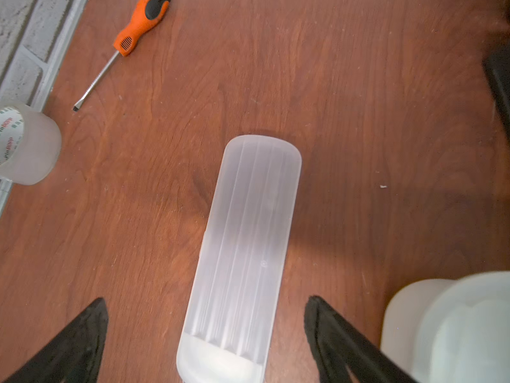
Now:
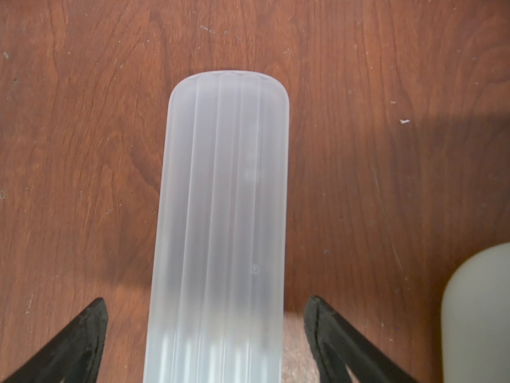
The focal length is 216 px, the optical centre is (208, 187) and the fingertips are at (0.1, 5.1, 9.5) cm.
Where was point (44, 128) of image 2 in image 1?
[139, 149]
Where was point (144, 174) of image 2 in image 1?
[200, 190]
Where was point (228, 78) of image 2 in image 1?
[264, 140]
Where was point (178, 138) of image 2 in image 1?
[226, 175]
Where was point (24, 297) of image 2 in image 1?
[111, 256]
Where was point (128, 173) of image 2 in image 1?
[189, 188]
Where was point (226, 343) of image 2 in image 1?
[239, 308]
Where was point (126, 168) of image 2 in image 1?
[188, 185]
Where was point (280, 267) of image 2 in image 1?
[280, 268]
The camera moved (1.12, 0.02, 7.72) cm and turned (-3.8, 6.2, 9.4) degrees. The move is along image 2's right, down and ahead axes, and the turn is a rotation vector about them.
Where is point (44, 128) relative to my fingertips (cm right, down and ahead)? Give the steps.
Match in image 1: (139, 149)
Lens distortion: small
Without the rotation = (139, 149) rotated by (3.8, -6.2, -9.4) degrees = (104, 147)
Parallax in x = 104 - 44 = 60 px
Pixels from centre = 104 - 208 = -104 px
Depth = (focal length × move right - pixels from centre × move ahead) / parallax = (216 × 1.12 - (-104) × 7.72) / 60 = (241.92 - (-802.88)) / 60 = 1044.8 / 60 = 17.4 cm
Right of the camera ≈ -13.2 cm
Down from the camera ≈ -4.4 cm
From the fingertips = (right, down, depth) - fingertips = (-13.2, -4.4, 17.4) - (0.1, 5.1, 9.5) = (-13.3, -9.5, 7.9) cm
Is that point where the fingertips would close? no
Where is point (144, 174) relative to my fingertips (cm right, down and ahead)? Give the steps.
Match in image 1: (200, 190)
Lens distortion: small
Without the rotation = (200, 190) rotated by (3.8, -6.2, -9.4) degrees = (176, 179)
Parallax in x = 176 - 144 = 32 px
Pixels from centre = 176 - 208 = -32 px
Depth = (focal length × move right - pixels from centre × move ahead) / parallax = (216 × 1.12 - (-32) × 7.72) / 32 = (241.92 - (-247.04)) / 32 = 488.96 / 32 = 15.3 cm
Right of the camera = (x - centre x) × depth / focal length = (144 - 208) × 15.3 / 216 = -4.5 cm
Down from the camera = (y - centre y) × depth / focal length = (174 - 187) × 15.3 / 216 = -0.9 cm
From the fingertips = (right, down, depth) - fingertips = (-4.5, -0.9, 15.3) - (0.1, 5.1, 9.5) = (-4.6, -6.0, 5.8) cm
Is that point where the fingertips would close? no
